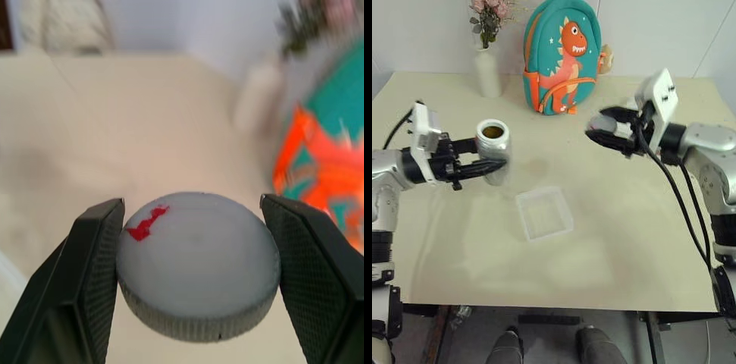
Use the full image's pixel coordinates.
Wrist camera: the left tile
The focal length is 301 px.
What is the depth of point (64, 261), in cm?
6.5
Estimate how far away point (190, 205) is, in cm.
9.8
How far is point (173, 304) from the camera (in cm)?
7.1
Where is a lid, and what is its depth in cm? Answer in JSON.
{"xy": [197, 261], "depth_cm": 7.9}
